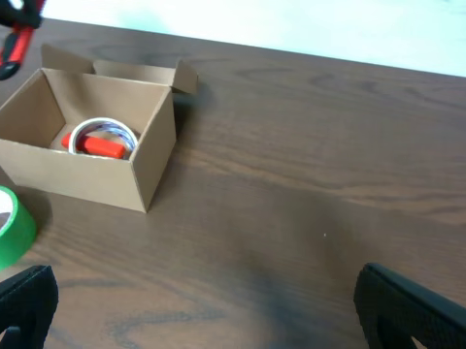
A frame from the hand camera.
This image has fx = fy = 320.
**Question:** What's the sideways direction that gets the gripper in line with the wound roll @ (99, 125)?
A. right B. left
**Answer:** B

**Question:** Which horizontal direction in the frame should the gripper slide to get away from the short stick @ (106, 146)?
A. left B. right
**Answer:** B

